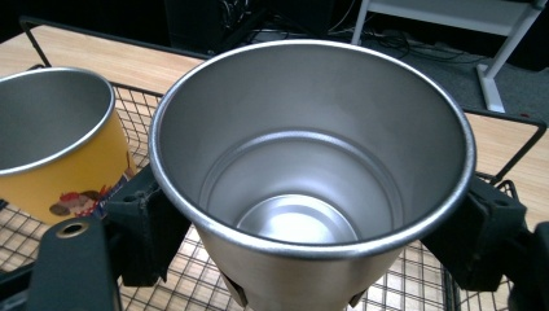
- camera-to-plain steel cup at 311,161 distance (centimeters): 11.2
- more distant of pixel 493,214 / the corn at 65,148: No corn in view
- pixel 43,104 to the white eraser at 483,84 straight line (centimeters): White eraser not visible
- camera range to pixel 22,134 (centimeters): 18.2
